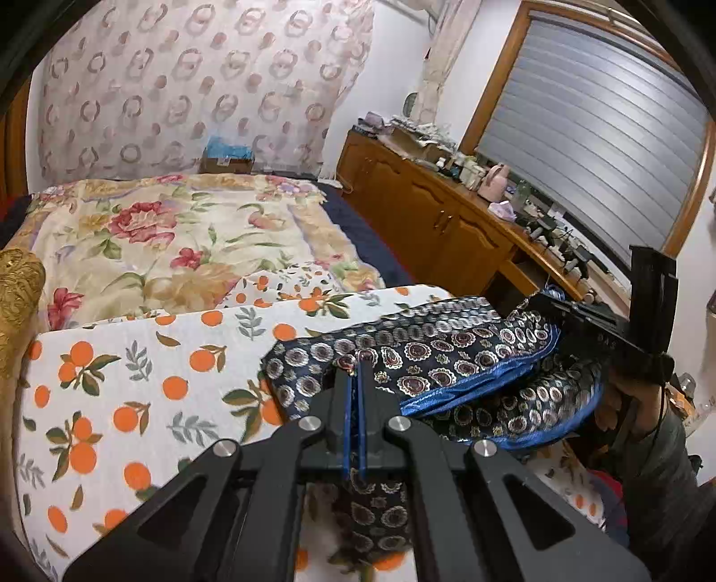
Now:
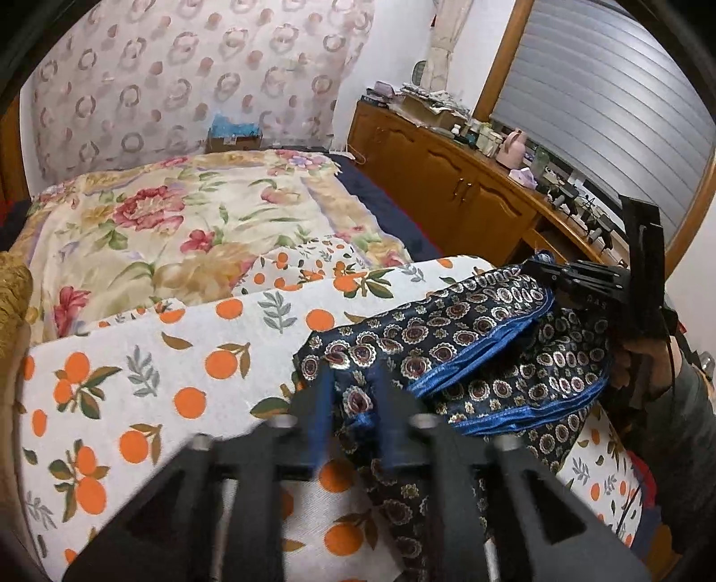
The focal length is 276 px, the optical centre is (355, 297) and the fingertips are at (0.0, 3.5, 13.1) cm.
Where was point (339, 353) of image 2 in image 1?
[297, 358]
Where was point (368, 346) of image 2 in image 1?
[322, 355]
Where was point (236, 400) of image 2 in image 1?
[212, 389]
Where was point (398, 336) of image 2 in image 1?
[347, 349]
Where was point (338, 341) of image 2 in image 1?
[297, 349]
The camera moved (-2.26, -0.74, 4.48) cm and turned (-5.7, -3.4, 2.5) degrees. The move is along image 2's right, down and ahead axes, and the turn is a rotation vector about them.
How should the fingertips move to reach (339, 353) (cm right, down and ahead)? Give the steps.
Same point in image 1: (297, 358)
Lens distortion: too large to triangulate
Depth ≈ 15.8 cm
Right of the camera = (x - centre x) × depth / focal length = (339 - 355) × 15.8 / 276 = -0.9 cm
Down from the camera = (y - centre y) × depth / focal length = (353 - 297) × 15.8 / 276 = 3.2 cm
Offset = (right, down, depth) - fingertips = (-0.9, 3.2, 15.8) - (0.0, 3.5, 13.1) = (-0.9, -0.3, 2.7) cm
Would the fingertips close on that exact spot? no
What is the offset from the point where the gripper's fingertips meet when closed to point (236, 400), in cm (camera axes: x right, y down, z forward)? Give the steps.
Same point in image 1: (212, 389)
Lens distortion: too large to triangulate
Depth ≈ 14.8 cm
Right of the camera ≈ -7.2 cm
Down from the camera ≈ 6.2 cm
Offset = (right, down, depth) - fingertips = (-7.2, 6.2, 14.8) - (0.0, 3.5, 13.1) = (-7.2, 2.7, 1.7) cm
Would the fingertips close on that exact spot? no
